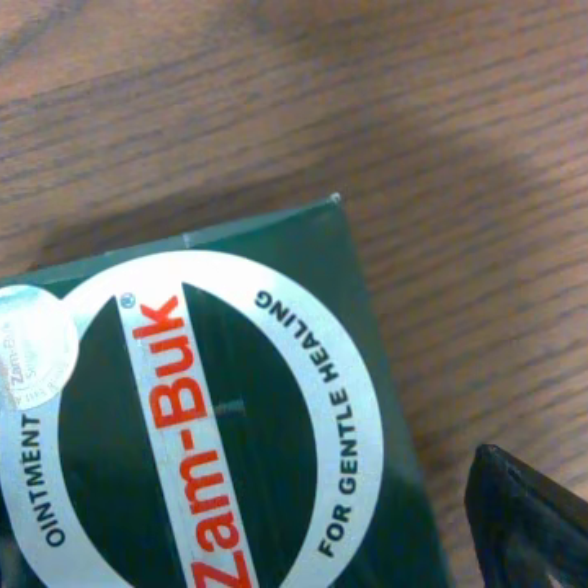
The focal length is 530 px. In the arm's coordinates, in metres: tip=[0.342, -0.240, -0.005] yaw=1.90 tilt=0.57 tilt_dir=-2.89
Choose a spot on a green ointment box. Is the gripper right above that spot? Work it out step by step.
Green ointment box: pixel (193, 435)
Spot straight below the gripper: (240, 486)
Offset right in the image ≈ -0.007 m
Offset up in the image ≈ 0.012 m
Image right, in the arm's axes = (cos(yaw), sin(yaw)) = (cos(1.90), sin(1.90)) = (-0.323, 0.946)
Image up, in the arm's axes = (-sin(yaw), cos(yaw)) = (-0.946, -0.323)
Move = offset right × image right + offset up × image up = -0.007 × (-0.323, 0.946) + 0.012 × (-0.946, -0.323) = (-0.009, -0.010) m
New position = tip + move = (0.342, -0.240) + (-0.009, -0.010) = (0.333, -0.250) m
Distance to move = √((-0.009)² + (-0.010)²) = 0.013 m
Lined up (within 0.02 m)? 0.013 < 0.02, so yes
